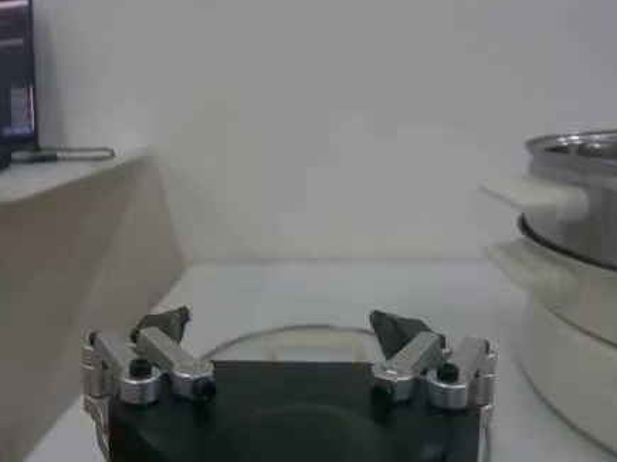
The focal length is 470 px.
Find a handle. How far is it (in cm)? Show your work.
Pixel: (526, 193)
Edges: (483, 185), (587, 205)
Span in the image = sqrt((587 - 483)**2 + (205 - 185)**2) = 106 px
Actual span ~ 8.2 cm
Depth = focal length * actual span / span in the image = 470 * 8.2 / 106 = 36.4 cm
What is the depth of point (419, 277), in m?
0.68
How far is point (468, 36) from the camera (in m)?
0.66
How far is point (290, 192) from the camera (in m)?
0.76
